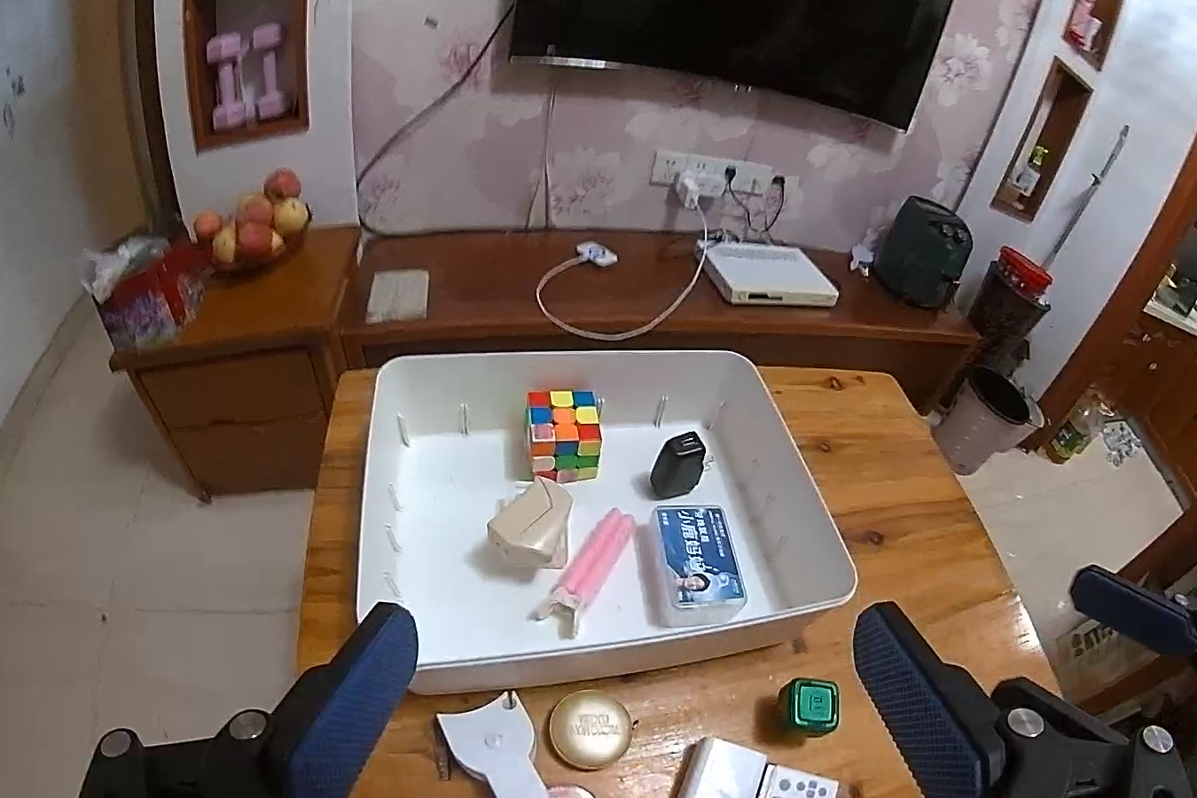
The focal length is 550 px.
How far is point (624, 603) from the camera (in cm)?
38.3
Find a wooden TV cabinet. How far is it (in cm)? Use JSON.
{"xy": [629, 304], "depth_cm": 112.5}
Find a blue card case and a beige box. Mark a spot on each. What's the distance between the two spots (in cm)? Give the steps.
Blue card case: pixel (696, 566), depth ~ 37.5 cm
Beige box: pixel (529, 525), depth ~ 35.4 cm
Difference across the image ~ 11.7 cm
Depth difference = 37.5 - 35.4 = 2.1 cm
Straight-line distance = sqrt(difference across the image**2 + depth difference**2) = sqrt(11.7**2 + 2.1**2) = 11.9 cm
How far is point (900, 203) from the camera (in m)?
1.426
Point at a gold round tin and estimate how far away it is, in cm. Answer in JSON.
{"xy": [592, 728], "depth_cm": 30.7}
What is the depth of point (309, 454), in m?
1.001
